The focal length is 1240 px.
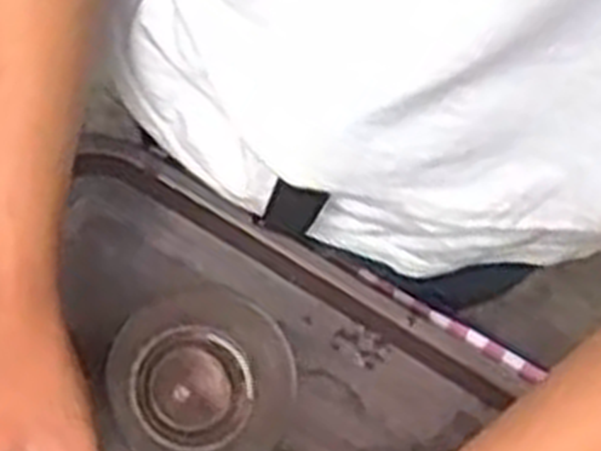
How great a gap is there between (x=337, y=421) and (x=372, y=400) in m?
0.024

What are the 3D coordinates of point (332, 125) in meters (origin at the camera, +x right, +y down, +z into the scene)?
(0.011, -0.035, 0.433)

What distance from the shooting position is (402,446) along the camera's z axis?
28.64 inches

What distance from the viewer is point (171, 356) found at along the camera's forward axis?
712 millimetres

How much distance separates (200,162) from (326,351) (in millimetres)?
161

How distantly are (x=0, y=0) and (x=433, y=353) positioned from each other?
37.2cm

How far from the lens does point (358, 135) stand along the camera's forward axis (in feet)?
1.402

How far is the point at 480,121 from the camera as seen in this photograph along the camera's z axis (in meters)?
0.404

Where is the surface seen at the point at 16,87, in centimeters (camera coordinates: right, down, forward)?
(-11.3, -5.5, 48.6)

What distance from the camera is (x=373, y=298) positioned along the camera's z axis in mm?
734

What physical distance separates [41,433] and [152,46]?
195 mm

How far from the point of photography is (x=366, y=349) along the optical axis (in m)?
0.738

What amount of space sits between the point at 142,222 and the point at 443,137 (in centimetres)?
34.6

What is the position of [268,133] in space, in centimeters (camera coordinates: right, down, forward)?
(-1.3, -3.6, 48.2)

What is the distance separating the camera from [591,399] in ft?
1.535

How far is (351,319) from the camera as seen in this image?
2.426 ft

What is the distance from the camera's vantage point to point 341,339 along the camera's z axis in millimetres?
734

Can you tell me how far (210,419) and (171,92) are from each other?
0.200 metres
